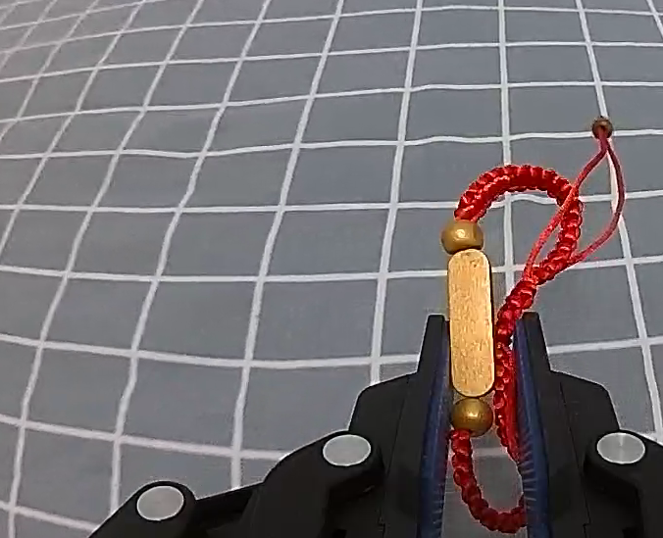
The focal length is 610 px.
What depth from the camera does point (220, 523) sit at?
0.266ft

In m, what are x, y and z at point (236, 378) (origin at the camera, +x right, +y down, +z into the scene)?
(-0.037, 0.042, 0.228)

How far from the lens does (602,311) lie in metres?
0.214

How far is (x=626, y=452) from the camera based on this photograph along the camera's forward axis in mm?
73

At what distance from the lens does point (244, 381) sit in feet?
0.745

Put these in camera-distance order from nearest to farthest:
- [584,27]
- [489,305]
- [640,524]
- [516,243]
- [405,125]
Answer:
[640,524] → [489,305] → [516,243] → [405,125] → [584,27]

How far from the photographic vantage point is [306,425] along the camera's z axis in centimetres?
21.3

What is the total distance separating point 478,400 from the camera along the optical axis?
0.354 feet

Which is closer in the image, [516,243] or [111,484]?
[111,484]

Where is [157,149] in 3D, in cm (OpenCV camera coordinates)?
(-9.4, -5.9, 30.6)

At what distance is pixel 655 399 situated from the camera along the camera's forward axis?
193 mm

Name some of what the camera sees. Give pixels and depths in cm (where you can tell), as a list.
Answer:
- red braided bracelet [516, 180]
- grey checked bedsheet [289, 42]: 33.9 cm

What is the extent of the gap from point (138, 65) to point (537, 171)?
30.0cm

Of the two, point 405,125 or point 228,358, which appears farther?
point 405,125

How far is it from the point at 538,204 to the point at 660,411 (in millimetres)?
103

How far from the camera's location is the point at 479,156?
0.267 meters

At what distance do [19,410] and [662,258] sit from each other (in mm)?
282

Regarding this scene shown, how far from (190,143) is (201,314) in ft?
0.333
